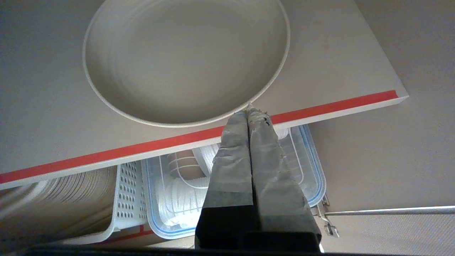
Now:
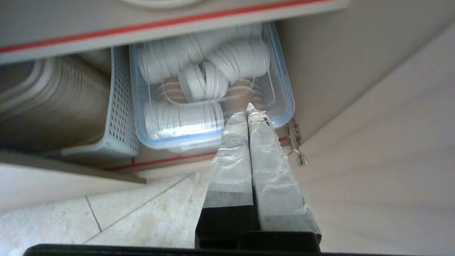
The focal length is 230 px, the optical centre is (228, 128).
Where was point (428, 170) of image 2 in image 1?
out of view
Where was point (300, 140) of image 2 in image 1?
[328, 209]
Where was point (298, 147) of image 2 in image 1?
[325, 214]
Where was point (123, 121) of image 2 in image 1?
[131, 194]
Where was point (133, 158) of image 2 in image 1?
[141, 226]
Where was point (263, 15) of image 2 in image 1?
[303, 121]
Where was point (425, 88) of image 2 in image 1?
out of view
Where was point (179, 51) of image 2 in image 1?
hidden
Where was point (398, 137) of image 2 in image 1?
out of view
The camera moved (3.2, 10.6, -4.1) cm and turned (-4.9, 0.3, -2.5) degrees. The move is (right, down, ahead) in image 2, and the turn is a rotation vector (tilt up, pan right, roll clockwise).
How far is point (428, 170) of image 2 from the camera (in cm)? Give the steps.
Same point in image 1: out of view, so can't triangulate
Depth ≈ 20.2 cm
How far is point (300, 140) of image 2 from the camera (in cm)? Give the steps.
Same point in image 1: (328, 209)
Lens distortion: small
Corrected for the turn = (328, 209) rotated by (4.9, -0.3, 2.5) degrees = (321, 191)
Shift in y = 191 - 140 = 51 px
Pixels from centre = 191 - 128 = 63 px
Depth = (focal length × move down - pixels from centre × move ahead) / shift = (230 × 10.6 - 63 × (-4.1)) / 51 = (2438 - (-258.3)) / 51 = 2696.3 / 51 = 52.9 cm
